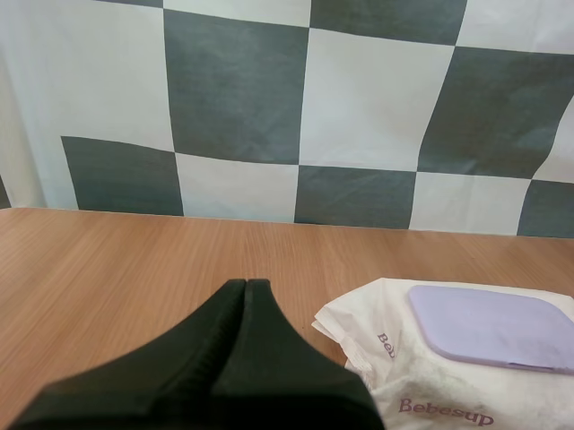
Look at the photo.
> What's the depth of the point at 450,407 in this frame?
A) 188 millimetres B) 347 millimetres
A)
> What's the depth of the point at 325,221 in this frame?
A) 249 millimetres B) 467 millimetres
B)
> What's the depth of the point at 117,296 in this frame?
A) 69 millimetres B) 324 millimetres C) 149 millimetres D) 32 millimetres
B)
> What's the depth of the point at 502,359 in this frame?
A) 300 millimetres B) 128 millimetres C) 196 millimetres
C)
